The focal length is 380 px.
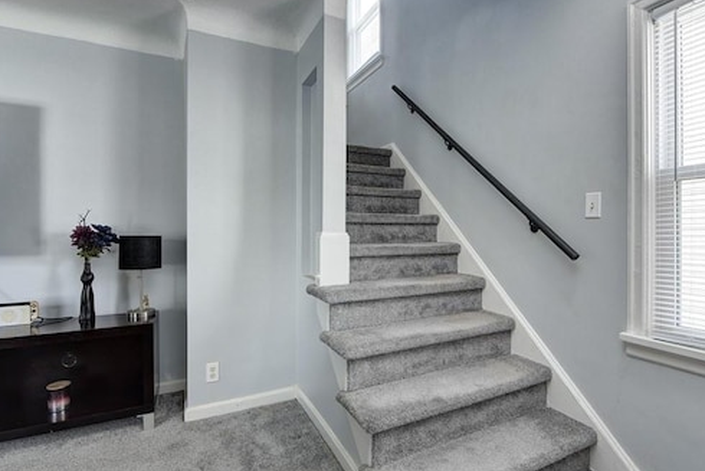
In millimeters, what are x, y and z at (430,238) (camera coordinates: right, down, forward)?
(573, 21, 2728)

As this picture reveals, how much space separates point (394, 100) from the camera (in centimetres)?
344

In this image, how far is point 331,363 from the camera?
1941 mm

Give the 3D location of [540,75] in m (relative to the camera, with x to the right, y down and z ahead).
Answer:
(1.00, -0.84, 1.96)

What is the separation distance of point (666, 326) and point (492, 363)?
2.55ft

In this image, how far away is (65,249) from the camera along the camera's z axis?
99.2 inches

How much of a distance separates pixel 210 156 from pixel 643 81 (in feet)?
7.36

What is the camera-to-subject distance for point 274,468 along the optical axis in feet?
5.99

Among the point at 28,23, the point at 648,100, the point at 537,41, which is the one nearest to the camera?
the point at 648,100

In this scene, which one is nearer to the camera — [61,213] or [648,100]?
[648,100]

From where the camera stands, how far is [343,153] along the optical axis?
205 centimetres

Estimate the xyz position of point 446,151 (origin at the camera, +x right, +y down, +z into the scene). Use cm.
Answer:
(68, -60, 270)

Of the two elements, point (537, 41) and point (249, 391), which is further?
point (249, 391)

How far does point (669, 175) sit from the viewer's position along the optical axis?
1.45m

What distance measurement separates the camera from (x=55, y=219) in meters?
2.50

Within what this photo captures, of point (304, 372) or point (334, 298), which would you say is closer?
point (334, 298)

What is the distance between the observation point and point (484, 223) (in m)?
2.33

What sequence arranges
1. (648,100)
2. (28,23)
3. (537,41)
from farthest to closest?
(28,23) > (537,41) > (648,100)

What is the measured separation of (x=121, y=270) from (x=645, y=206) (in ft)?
9.33

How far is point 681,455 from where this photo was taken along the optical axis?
1.40 metres

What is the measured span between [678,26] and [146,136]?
2.99 m

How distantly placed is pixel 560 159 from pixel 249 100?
6.18 feet

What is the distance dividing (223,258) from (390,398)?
140 cm
